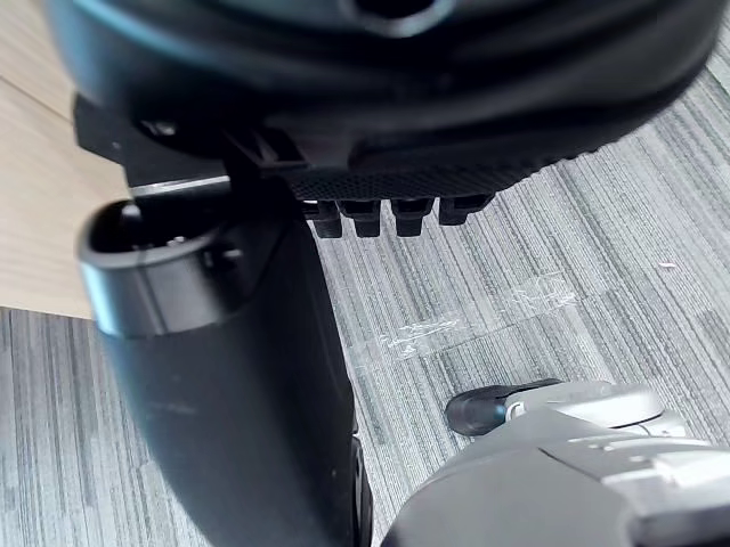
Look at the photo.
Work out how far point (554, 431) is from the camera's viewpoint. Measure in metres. 0.159
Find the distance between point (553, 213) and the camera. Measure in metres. 0.580
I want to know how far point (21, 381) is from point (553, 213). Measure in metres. 1.216
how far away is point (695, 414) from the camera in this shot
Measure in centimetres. 47.5
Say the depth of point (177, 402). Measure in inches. 2.0
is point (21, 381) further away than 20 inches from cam yes
